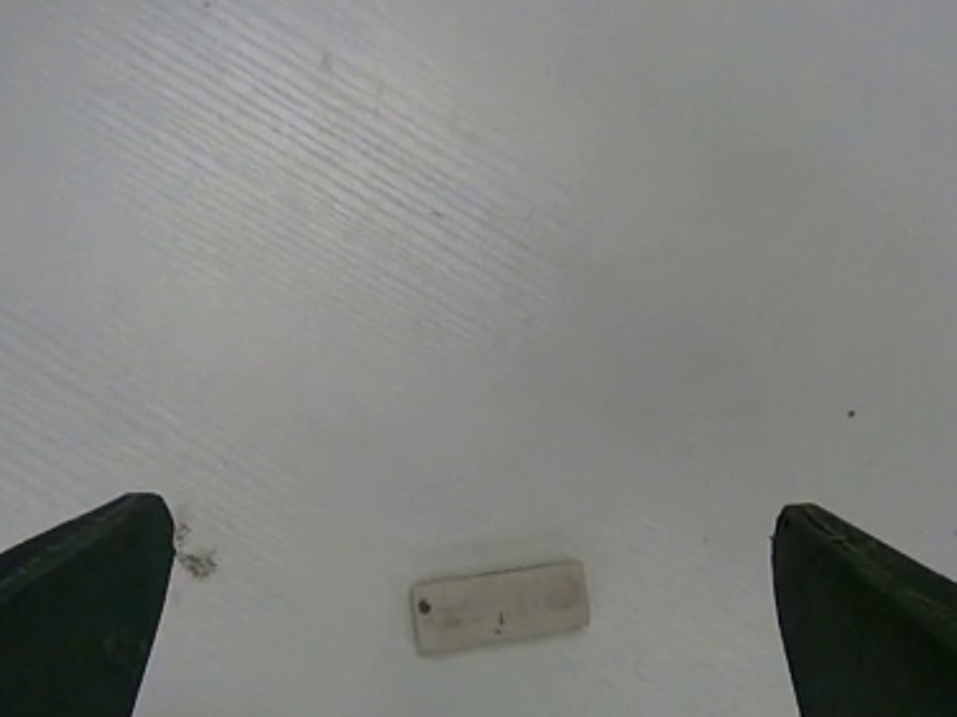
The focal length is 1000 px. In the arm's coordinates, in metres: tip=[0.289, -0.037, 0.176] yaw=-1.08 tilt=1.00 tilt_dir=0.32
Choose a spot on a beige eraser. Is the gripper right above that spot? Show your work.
Beige eraser: at (516, 606)
Spot straight below the gripper: (356, 508)
Offset right in the image ≈ 0.047 m
Offset up in the image ≈ -0.029 m
Image right, in the arm's axes = (cos(yaw), sin(yaw)) = (cos(-1.08), sin(-1.08)) = (0.471, -0.882)
Image up, in the arm's axes = (-sin(yaw), cos(yaw)) = (0.882, 0.471)
Move = offset right · image right + offset up · image up = 0.047 · (0.471, -0.882) + (-0.029) · (0.882, 0.471) = (-0.003, -0.055) m
Goal = tip + move = (0.289, -0.037) + (-0.003, -0.055) = (0.286, -0.092) m
Distance to move = √((-0.003)² + (-0.055)²) = 0.055 m
Lined up (within 0.02 m)? 0.055 ≥ 0.02, so no
